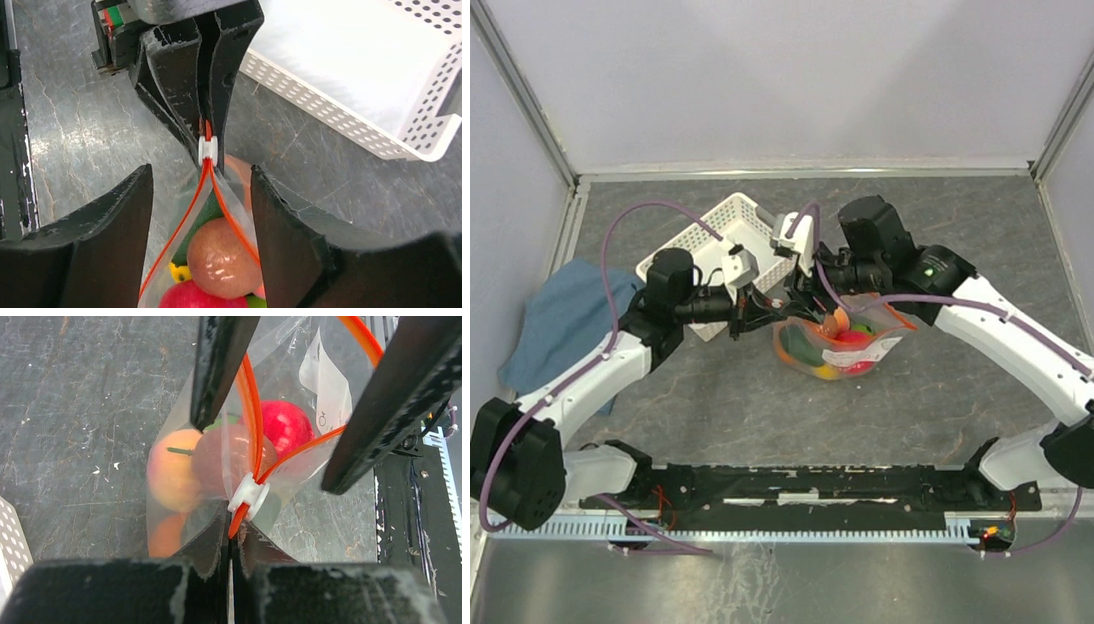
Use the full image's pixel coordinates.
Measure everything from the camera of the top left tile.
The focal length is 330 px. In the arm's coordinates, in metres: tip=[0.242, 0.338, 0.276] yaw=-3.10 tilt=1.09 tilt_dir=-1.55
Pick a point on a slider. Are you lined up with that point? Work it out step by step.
Slider: pixel (207, 149)
Spot straight below the gripper: (198, 174)
Gap right in the image ~ 0.005 m
Gap up in the image ~ 0.014 m
Image right, in the arm's axes = (cos(yaw), sin(yaw)) = (cos(-3.10), sin(-3.10)) = (-0.999, -0.042)
Image up, in the arm's axes = (-sin(yaw), cos(yaw)) = (0.042, -0.999)
Move = gap right * image right + gap up * image up = 0.005 * (-0.999, -0.042) + 0.014 * (0.042, -0.999) = (-0.004, -0.014) m
Goal = tip + move = (0.242, 0.338) + (-0.004, -0.014) = (0.238, 0.324) m
Distance to move = sqrt((-0.004)**2 + (-0.014)**2) = 0.015 m
Lined up (within 0.02 m)? 0.015 < 0.02, so yes
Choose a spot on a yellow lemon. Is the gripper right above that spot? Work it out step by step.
Yellow lemon: pixel (179, 271)
Spot straight below the gripper: (198, 174)
Gap right in the image ~ -0.013 m
Gap up in the image ~ -0.080 m
Image right, in the arm's axes = (cos(yaw), sin(yaw)) = (cos(-3.10), sin(-3.10)) = (-0.999, -0.042)
Image up, in the arm's axes = (-sin(yaw), cos(yaw)) = (0.042, -0.999)
Move = gap right * image right + gap up * image up = -0.013 * (-0.999, -0.042) + (-0.080) * (0.042, -0.999) = (0.010, 0.080) m
Goal = tip + move = (0.242, 0.338) + (0.010, 0.080) = (0.252, 0.418) m
Distance to move = sqrt(0.010**2 + 0.080**2) = 0.081 m
Lined up (within 0.02 m)? 0.081 >= 0.02, so no
